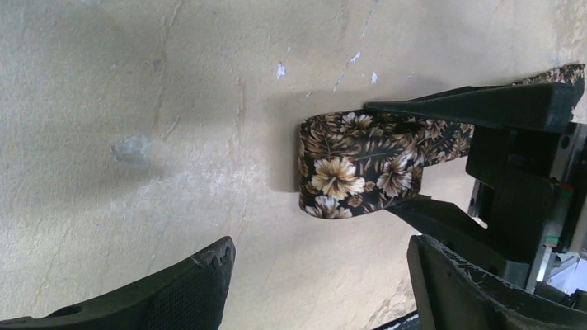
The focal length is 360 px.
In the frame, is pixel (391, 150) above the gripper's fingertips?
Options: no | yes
yes
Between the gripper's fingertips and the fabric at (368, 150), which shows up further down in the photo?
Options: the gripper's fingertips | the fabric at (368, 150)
the gripper's fingertips
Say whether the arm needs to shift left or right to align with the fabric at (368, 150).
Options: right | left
right
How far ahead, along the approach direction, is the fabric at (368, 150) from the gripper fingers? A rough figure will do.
3 in.
